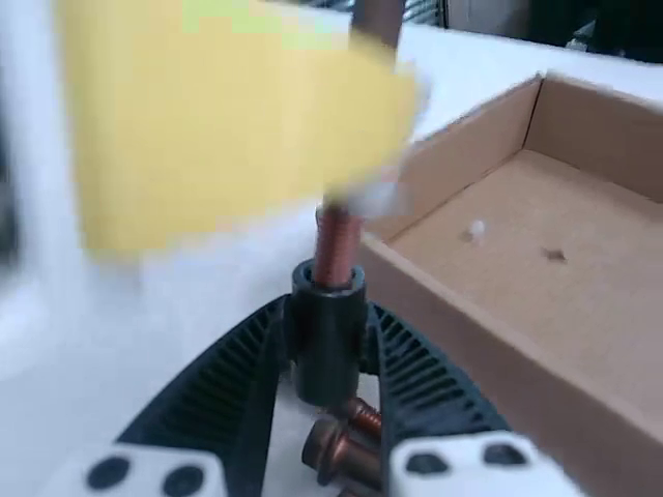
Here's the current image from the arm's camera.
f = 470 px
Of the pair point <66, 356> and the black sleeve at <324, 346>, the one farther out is point <66, 356>.
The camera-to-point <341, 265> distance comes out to 112 mm.
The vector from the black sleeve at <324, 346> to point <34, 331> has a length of 165 mm.
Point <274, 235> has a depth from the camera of 241 mm.
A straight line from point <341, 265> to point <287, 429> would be 79 mm long.
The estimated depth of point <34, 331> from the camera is 215 mm.
